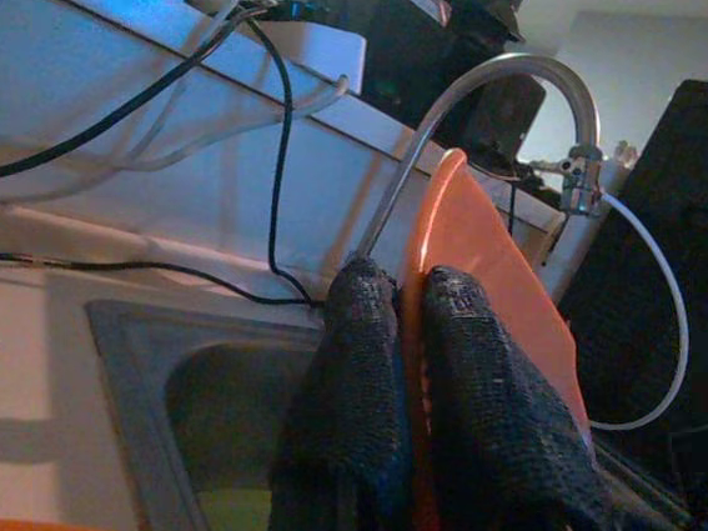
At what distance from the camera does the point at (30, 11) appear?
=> Approx. 12.9 in
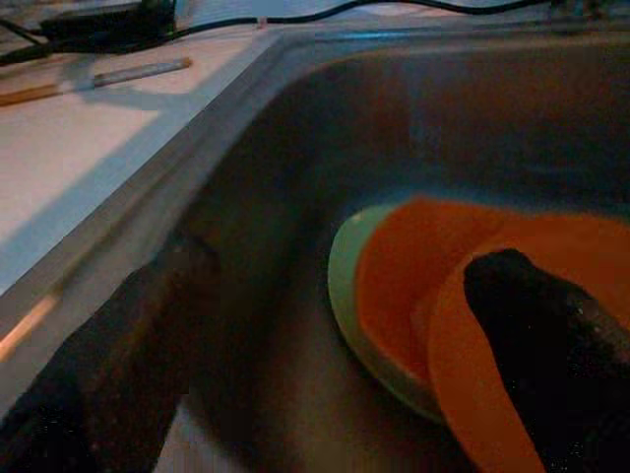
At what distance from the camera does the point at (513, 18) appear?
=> Approx. 13.6 in
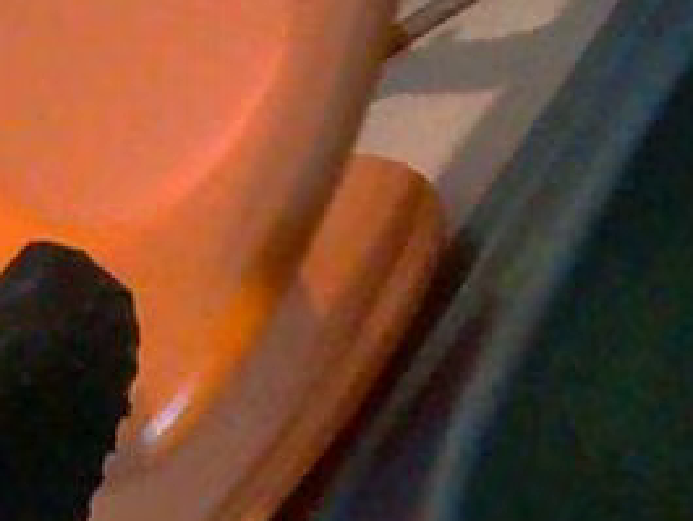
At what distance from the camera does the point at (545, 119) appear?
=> Approx. 11.0 in
